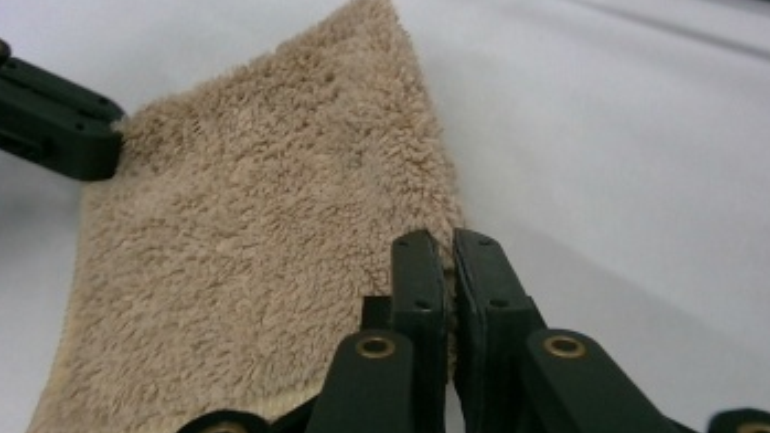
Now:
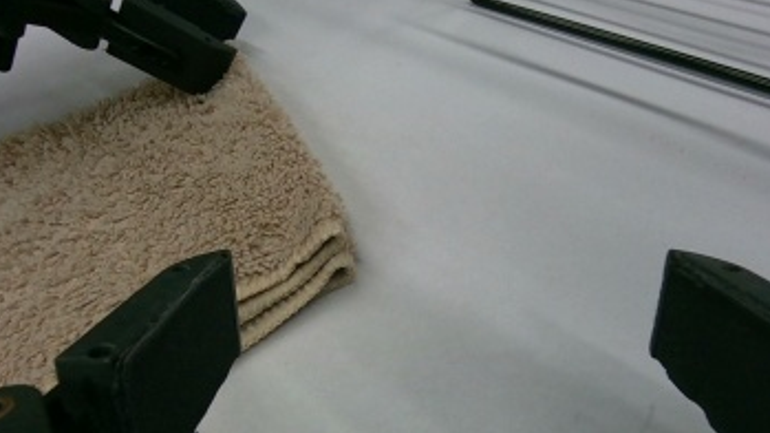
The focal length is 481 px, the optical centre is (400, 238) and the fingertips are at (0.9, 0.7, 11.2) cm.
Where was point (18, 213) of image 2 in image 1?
[158, 209]
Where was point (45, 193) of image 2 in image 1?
[185, 193]
